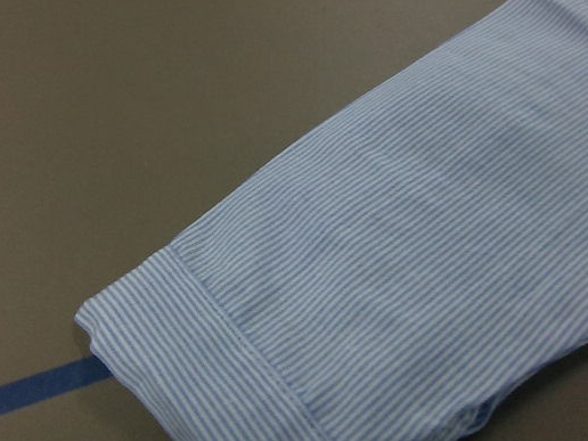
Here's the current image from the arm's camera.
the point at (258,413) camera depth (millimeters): 166
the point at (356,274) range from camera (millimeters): 200
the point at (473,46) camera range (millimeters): 271
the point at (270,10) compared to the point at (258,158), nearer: point at (258,158)
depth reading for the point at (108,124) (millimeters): 244
